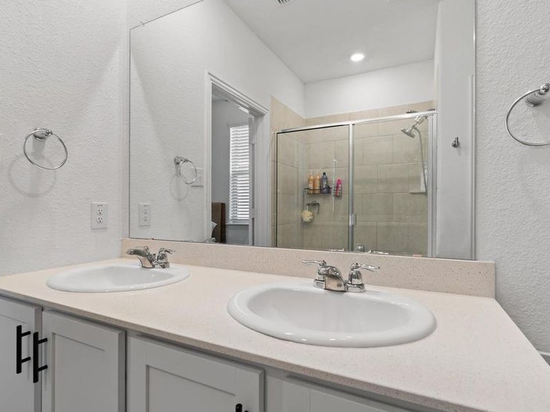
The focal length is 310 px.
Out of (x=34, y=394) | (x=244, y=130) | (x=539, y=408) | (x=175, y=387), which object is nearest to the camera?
(x=539, y=408)

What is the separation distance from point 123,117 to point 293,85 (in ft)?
3.10

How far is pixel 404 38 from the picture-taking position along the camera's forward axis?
106cm

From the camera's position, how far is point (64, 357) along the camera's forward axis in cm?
89

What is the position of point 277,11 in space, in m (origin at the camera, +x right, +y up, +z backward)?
(0.01, 0.80, -1.25)

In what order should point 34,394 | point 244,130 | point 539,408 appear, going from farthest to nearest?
1. point 244,130
2. point 34,394
3. point 539,408

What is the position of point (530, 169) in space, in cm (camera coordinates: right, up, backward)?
(71, 10, -86)

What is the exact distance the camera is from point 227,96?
1.38 meters

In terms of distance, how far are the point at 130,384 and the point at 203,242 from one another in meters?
0.71

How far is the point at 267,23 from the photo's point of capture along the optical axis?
4.18ft

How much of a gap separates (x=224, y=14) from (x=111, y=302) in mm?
1259

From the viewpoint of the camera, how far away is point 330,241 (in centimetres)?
116

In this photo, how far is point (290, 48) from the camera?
1.23m

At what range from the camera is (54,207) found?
4.19 ft

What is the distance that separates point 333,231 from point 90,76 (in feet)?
4.27

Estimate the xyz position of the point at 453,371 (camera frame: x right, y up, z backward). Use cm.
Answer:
(30, -28, -52)

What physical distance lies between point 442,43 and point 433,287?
0.79m

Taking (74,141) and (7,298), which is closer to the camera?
(7,298)

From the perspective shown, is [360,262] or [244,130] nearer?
[360,262]

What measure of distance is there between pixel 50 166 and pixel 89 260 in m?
0.45

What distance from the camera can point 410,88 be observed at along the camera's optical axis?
104cm

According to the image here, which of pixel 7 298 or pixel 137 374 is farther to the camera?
pixel 7 298

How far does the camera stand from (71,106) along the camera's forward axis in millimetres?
1332
